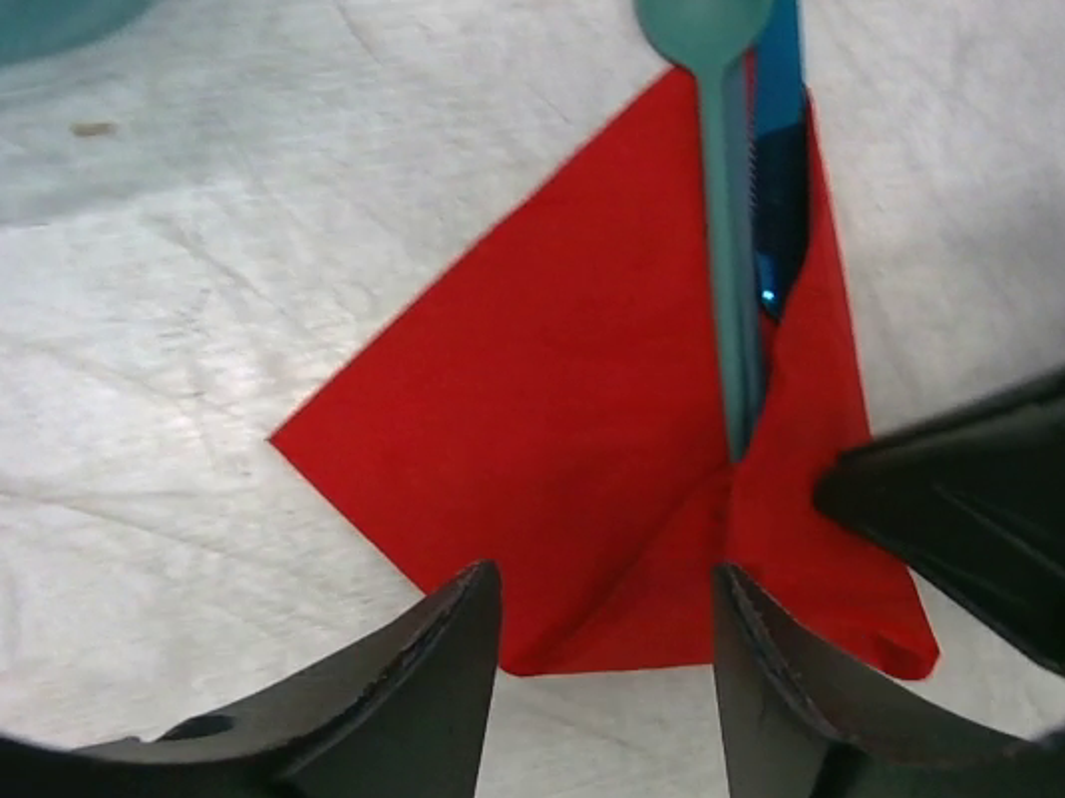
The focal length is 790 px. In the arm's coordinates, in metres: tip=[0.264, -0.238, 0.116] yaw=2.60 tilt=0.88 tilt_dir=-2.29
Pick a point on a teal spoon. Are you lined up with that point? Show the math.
Teal spoon: pixel (707, 38)
Spot straight below the gripper: (556, 534)
Offset right in the image ≈ 0.044 m
Offset up in the image ≈ 0.155 m
Image right, in the arm's axes = (cos(yaw), sin(yaw)) = (cos(2.60), sin(2.60)) = (-0.857, 0.516)
Image up, in the arm's axes = (-sin(yaw), cos(yaw)) = (-0.516, -0.857)
Move = offset right × image right + offset up × image up = 0.044 × (-0.857, 0.516) + 0.155 × (-0.516, -0.857) = (-0.118, -0.110) m
Goal = tip + move = (0.264, -0.238) + (-0.118, -0.110) = (0.146, -0.348) m
Distance to move = √((-0.118)² + (-0.110)²) = 0.161 m
Lined up (within 0.02 m)? 0.161 ≥ 0.02, so no
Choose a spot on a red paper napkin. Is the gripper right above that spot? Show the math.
Red paper napkin: pixel (529, 419)
Spot straight below the gripper: (556, 534)
Offset right in the image ≈ -0.009 m
Offset up in the image ≈ 0.036 m
Image right, in the arm's axes = (cos(yaw), sin(yaw)) = (cos(2.60), sin(2.60)) = (-0.857, 0.516)
Image up, in the arm's axes = (-sin(yaw), cos(yaw)) = (-0.516, -0.857)
Move = offset right × image right + offset up × image up = -0.009 × (-0.857, 0.516) + 0.036 × (-0.516, -0.857) = (-0.011, -0.035) m
Goal = tip + move = (0.264, -0.238) + (-0.011, -0.035) = (0.253, -0.273) m
Distance to move = √((-0.011)² + (-0.035)²) = 0.037 m
Lined up (within 0.02 m)? 0.037 ≥ 0.02, so no
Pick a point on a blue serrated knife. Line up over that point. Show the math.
Blue serrated knife: pixel (782, 190)
Spot straight below the gripper: (556, 534)
Offset right in the image ≈ 0.070 m
Offset up in the image ≈ 0.110 m
Image right, in the arm's axes = (cos(yaw), sin(yaw)) = (cos(2.60), sin(2.60)) = (-0.857, 0.516)
Image up, in the arm's axes = (-sin(yaw), cos(yaw)) = (-0.516, -0.857)
Move = offset right × image right + offset up × image up = 0.070 × (-0.857, 0.516) + 0.110 × (-0.516, -0.857) = (-0.117, -0.058) m
Goal = tip + move = (0.264, -0.238) + (-0.117, -0.058) = (0.147, -0.296) m
Distance to move = √((-0.117)² + (-0.058)²) = 0.131 m
Lined up before the move (within 0.02 m)? 0.131 ≥ 0.02, so no
